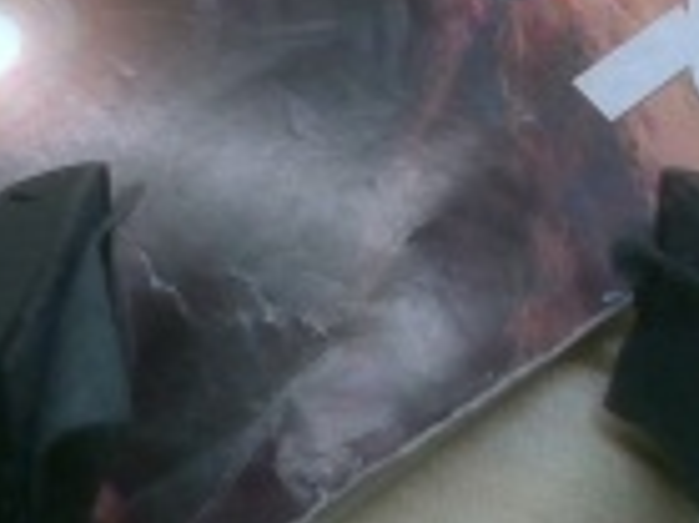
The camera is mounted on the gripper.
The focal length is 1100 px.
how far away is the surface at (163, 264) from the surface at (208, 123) ~1.7 centimeters
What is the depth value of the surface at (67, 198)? ~8.7 centimeters
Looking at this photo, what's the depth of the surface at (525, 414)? ~11.8 centimeters
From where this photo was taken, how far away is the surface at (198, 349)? ~9.8 centimeters
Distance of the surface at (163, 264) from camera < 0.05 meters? no
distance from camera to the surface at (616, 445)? ~11.7 centimeters
